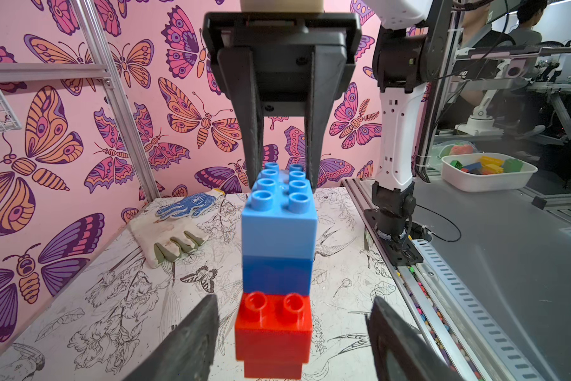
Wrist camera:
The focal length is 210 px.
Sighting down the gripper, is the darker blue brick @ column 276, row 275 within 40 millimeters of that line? yes
